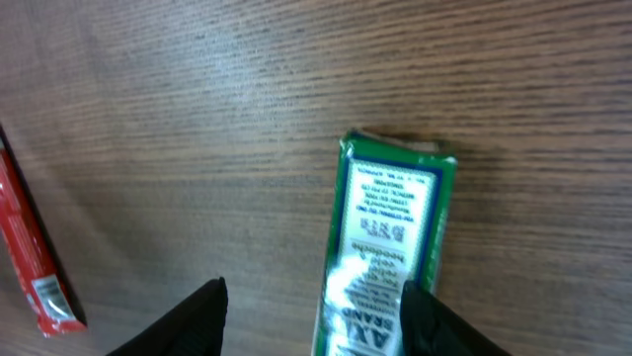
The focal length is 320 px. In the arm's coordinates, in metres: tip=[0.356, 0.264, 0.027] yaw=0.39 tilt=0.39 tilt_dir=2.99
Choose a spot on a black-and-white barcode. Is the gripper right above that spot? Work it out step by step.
Black-and-white barcode: at (46, 287)
Spot straight below the gripper: (322, 278)
Gap right in the picture ≈ -0.189 m
Gap up in the picture ≈ -0.058 m
Picture right, in the arm's axes = (cos(yaw), sin(yaw)) = (cos(0.39), sin(0.39)) = (0.925, 0.380)
Picture up, in the arm's axes = (-sin(yaw), cos(yaw)) = (-0.380, 0.925)
Move = gap right · picture right + gap up · picture up = -0.189 · (0.925, 0.380) + (-0.058) · (-0.380, 0.925) = (-0.153, -0.125) m
New position = tip + move = (0.356, 0.264) + (-0.153, -0.125) = (0.203, 0.139) m
Length of the move = √((-0.153)² + (-0.125)²) = 0.198 m
Lined up (within 0.02 m)? 0.198 ≥ 0.02, so no
